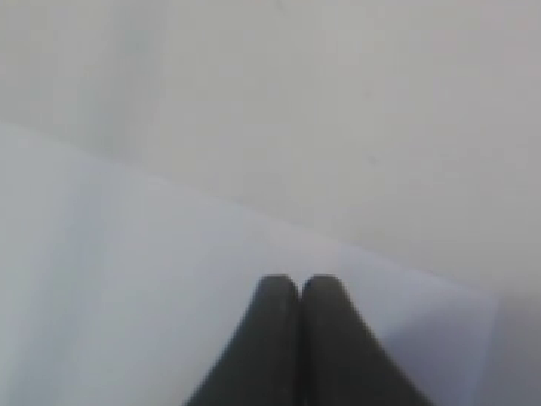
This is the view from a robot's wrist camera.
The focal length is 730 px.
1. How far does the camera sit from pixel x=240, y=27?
roughly 155 mm
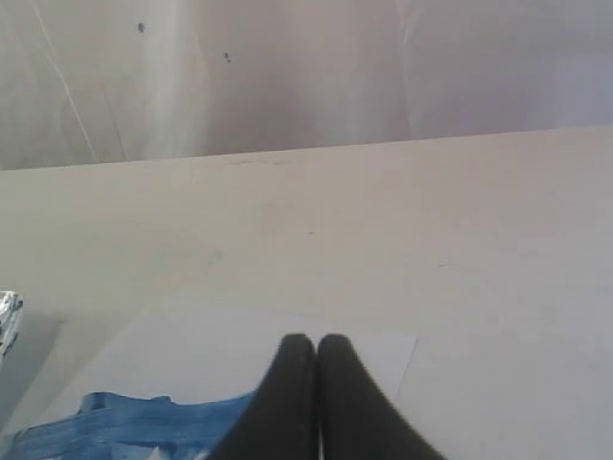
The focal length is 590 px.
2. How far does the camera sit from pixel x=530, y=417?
roughly 339 mm
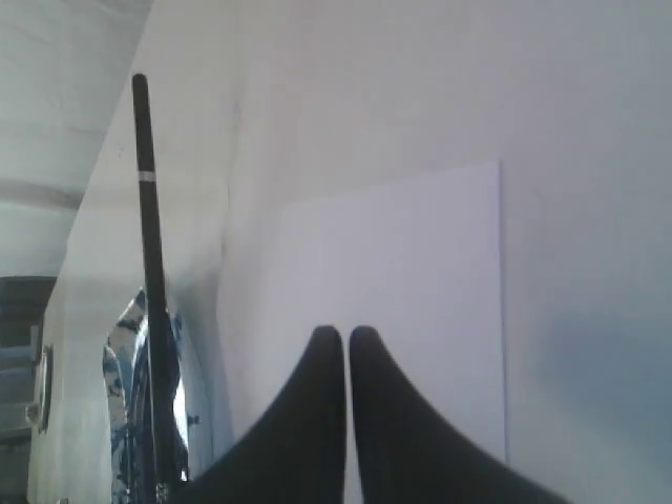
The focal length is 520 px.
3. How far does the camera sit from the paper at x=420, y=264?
roughly 160 mm
